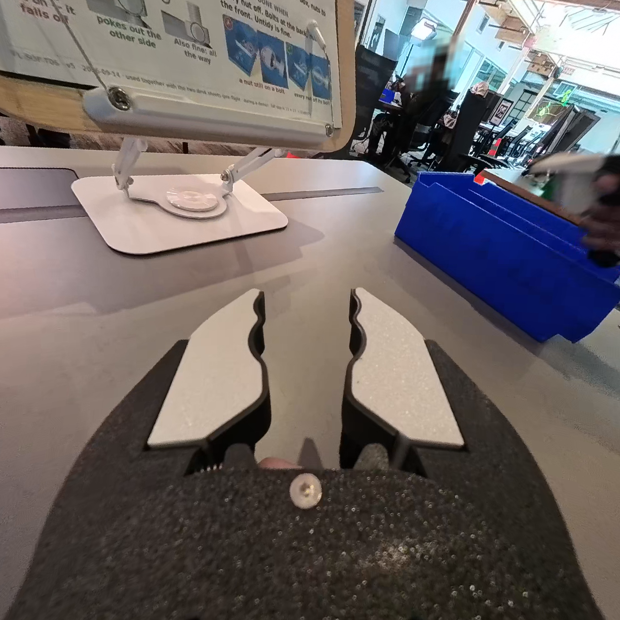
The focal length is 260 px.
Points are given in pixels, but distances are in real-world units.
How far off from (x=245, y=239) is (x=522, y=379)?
0.359 m

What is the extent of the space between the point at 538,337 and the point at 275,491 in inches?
16.83

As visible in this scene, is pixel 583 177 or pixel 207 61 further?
pixel 583 177

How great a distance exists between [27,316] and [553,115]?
756.3cm

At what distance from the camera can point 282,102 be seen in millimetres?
251

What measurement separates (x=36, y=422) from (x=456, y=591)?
20.9cm

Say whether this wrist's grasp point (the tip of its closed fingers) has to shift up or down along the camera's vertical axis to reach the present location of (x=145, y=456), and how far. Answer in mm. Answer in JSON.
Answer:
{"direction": "down", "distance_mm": 42}

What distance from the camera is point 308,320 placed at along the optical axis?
26.1 cm

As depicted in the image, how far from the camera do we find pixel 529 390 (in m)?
0.277

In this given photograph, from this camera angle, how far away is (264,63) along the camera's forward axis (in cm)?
23.1

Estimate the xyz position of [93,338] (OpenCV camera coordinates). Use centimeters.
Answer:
(-15.8, 2.1, 19.0)

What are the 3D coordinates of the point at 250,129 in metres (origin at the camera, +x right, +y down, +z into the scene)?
(-0.050, -0.153, 0.221)

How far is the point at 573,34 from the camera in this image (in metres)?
4.498

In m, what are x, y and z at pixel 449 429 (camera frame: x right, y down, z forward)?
(0.034, 0.029, 0.064)

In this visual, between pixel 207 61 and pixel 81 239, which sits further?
pixel 81 239

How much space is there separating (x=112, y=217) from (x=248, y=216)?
154 mm

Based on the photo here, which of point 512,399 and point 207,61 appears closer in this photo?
point 207,61

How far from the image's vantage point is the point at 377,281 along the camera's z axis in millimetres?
343

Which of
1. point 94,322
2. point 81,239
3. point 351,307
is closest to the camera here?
point 351,307

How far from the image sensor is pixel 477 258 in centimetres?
36.6

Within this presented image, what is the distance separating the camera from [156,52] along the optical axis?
0.178 m

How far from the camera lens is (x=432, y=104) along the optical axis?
2923 mm

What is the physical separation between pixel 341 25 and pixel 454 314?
35.2 cm

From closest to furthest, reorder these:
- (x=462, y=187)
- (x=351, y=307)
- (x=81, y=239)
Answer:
(x=351, y=307) < (x=81, y=239) < (x=462, y=187)

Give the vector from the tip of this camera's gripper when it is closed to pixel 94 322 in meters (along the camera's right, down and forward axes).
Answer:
(-0.163, 0.019, 0.055)

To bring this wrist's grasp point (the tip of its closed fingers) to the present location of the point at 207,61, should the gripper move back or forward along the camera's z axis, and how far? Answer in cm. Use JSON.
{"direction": "forward", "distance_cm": 5.7}

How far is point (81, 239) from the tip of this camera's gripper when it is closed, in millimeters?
255
